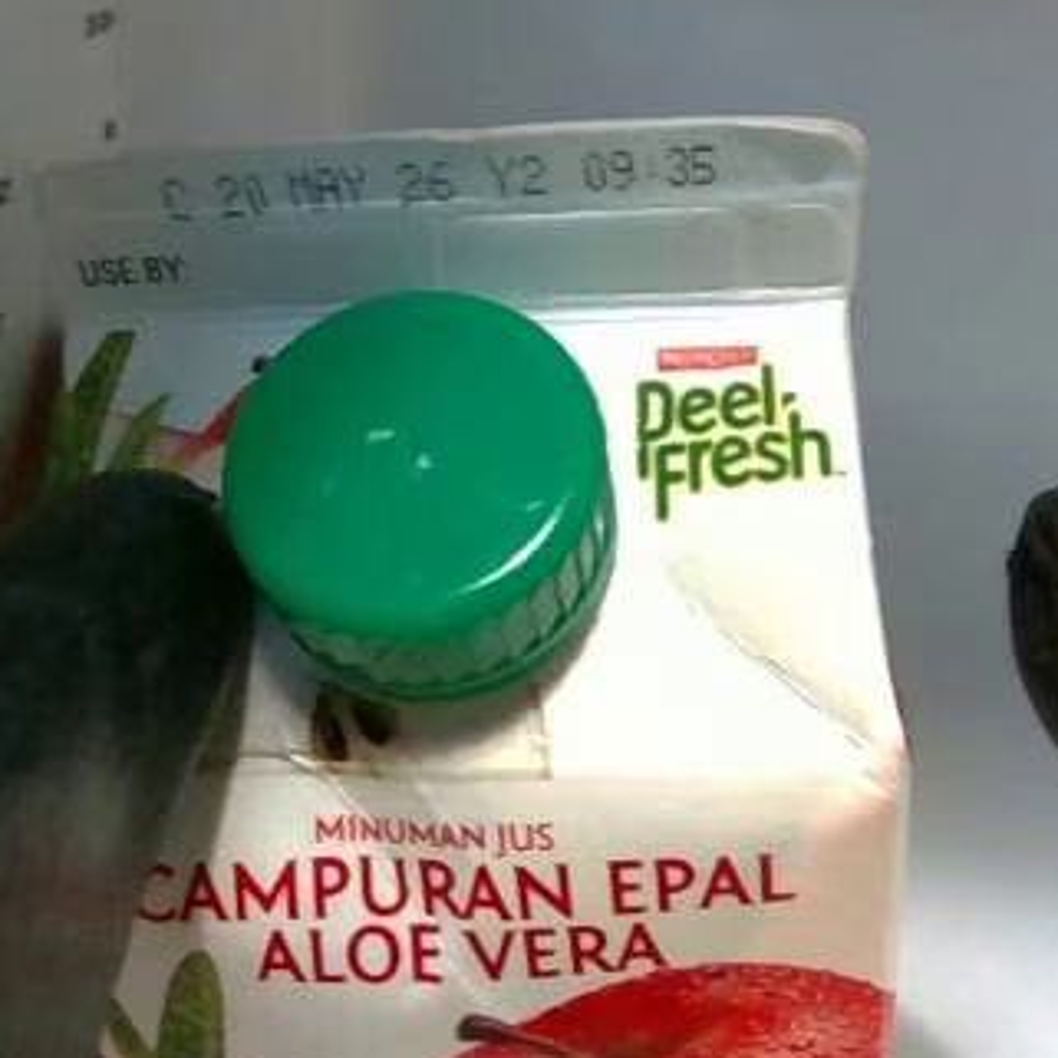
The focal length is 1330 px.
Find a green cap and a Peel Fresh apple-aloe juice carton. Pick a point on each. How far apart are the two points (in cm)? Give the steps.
Green cap: pixel (416, 469), depth ≈ 8.5 cm
Peel Fresh apple-aloe juice carton: pixel (512, 947), depth ≈ 9.4 cm
Difference across the image ≈ 3.5 cm
Depth difference = 9.4 − 8.5 = 0.9 cm
Distance = √(difference across the image² + depth difference²) = √(3.5² + 0.9²) = 3.6 cm
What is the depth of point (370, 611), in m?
0.081
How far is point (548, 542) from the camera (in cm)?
8.3
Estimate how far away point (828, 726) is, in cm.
8.8
